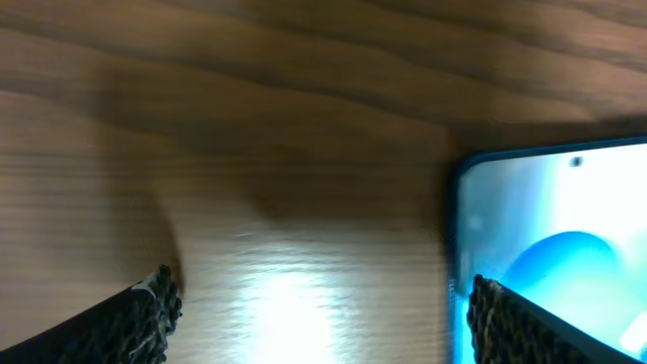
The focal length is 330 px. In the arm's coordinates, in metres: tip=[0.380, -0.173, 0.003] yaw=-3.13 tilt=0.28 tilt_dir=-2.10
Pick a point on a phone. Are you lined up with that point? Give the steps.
Phone: pixel (549, 211)
Spot straight below the gripper: (318, 279)
Offset right in the image ≈ 0.070 m
Offset up in the image ≈ 0.023 m
Image right, in the arm's axes = (cos(yaw), sin(yaw)) = (cos(-3.13), sin(-3.13)) = (-1.000, -0.012)
Image up, in the arm's axes = (-sin(yaw), cos(yaw)) = (0.012, -1.000)
Move = offset right × image right + offset up × image up = 0.070 × (-1.000, -0.012) + 0.023 × (0.012, -1.000) = (-0.070, -0.024) m
New position = tip + move = (0.380, -0.173) + (-0.070, -0.024) = (0.310, -0.197) m
Length of the move = √((-0.070)² + (-0.024)²) = 0.074 m
Lined up (within 0.02 m)? 0.074 ≥ 0.02, so no
